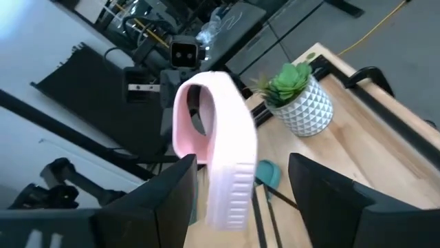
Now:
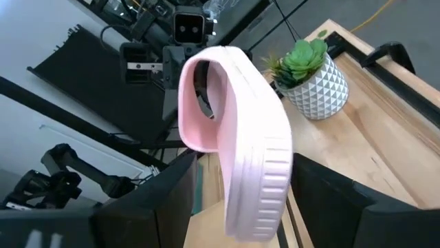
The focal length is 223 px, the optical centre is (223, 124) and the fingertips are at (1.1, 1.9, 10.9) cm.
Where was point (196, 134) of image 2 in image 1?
[189, 148]
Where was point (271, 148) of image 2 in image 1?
[241, 162]
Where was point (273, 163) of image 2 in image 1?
[241, 174]
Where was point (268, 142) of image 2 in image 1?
[240, 156]
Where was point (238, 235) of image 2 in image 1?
[216, 226]
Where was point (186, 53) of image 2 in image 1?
[181, 76]
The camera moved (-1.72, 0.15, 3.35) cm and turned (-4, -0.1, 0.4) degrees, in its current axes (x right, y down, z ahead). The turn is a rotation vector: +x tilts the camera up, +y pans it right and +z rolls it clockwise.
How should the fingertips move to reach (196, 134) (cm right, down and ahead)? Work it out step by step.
Match in image 1: (189, 148)
Lens distortion: small
With the camera's turn undone = (189, 148) rotated by (4, 0.1, -0.4) degrees = (190, 133)
Disparity in x = 190 - 196 = -6 px, too small to triangulate
Depth by eye ≈ 23.5 cm
Right of the camera = (x - centre x) · depth / focal length = (196 - 223) · 23.5 / 223 = -2.8 cm
Down from the camera = (y - centre y) · depth / focal length = (134 - 124) · 23.5 / 223 = 1.1 cm
From the fingertips = (right, down, depth) - fingertips = (-2.8, 1.1, 23.5) - (1.1, 1.9, 10.9) = (-3.9, -0.8, 12.6) cm
If I closed now, would that point be between the fingertips? no
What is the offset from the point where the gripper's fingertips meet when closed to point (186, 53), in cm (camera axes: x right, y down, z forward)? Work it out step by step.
Match in image 1: (181, 76)
Lens distortion: small
With the camera's turn undone = (181, 76) rotated by (4, 0.1, -0.4) degrees = (180, 60)
Disparity in y = 60 - 53 = 7 px, too small to triangulate
Depth by eye ≈ 31.7 cm
Right of the camera = (x - centre x) · depth / focal length = (186 - 223) · 31.7 / 223 = -5.3 cm
Down from the camera = (y - centre y) · depth / focal length = (53 - 124) · 31.7 / 223 = -10.1 cm
From the fingertips = (right, down, depth) - fingertips = (-5.3, -10.1, 31.7) - (1.1, 1.9, 10.9) = (-6.4, -12.0, 20.8) cm
If I closed now, would that point be between the fingertips? no
